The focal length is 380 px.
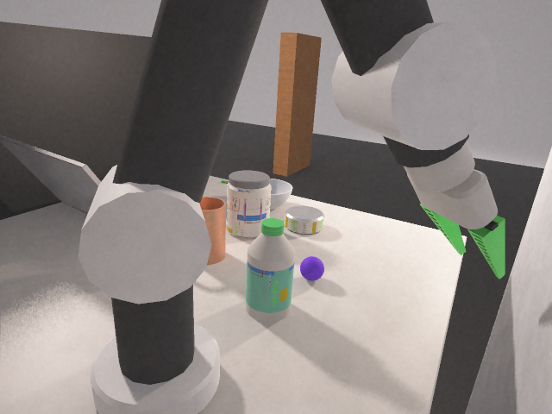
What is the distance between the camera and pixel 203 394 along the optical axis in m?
0.378

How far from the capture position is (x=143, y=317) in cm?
34.1

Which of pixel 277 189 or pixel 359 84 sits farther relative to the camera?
pixel 277 189

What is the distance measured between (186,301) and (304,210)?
490 mm

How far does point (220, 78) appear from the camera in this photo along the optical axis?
0.945ft

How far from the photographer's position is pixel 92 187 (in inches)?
25.11

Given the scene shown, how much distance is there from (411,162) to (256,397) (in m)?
0.293

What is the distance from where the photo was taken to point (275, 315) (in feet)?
1.704

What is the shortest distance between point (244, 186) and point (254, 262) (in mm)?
247

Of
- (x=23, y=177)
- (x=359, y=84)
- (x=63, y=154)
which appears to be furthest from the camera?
(x=63, y=154)

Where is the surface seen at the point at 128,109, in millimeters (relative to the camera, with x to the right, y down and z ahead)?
(-423, -278, 1085)

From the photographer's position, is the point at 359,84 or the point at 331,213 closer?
the point at 359,84

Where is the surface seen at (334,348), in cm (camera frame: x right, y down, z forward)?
(7.4, 18.0, 48.0)

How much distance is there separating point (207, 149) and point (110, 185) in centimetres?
8.7

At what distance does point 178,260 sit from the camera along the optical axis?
1.022ft

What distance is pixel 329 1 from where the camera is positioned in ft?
1.010

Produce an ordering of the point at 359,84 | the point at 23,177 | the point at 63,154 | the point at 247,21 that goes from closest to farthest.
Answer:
1. the point at 247,21
2. the point at 359,84
3. the point at 23,177
4. the point at 63,154

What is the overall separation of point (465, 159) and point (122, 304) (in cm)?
35.3

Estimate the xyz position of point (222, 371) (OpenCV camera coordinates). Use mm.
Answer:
(-61, 189, 435)

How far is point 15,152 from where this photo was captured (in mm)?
747

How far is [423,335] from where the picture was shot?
20.20 inches

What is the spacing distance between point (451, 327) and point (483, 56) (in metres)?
1.491
